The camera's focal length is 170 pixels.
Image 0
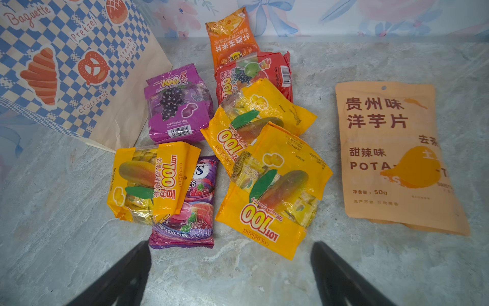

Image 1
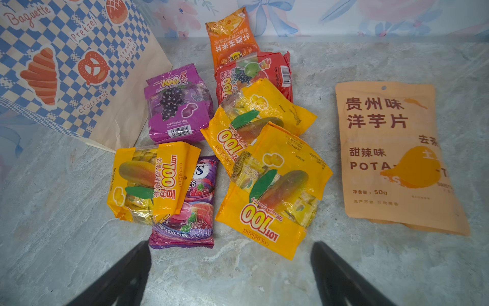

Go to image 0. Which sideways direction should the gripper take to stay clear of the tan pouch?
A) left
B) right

A)

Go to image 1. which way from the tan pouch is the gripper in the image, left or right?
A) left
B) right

A)

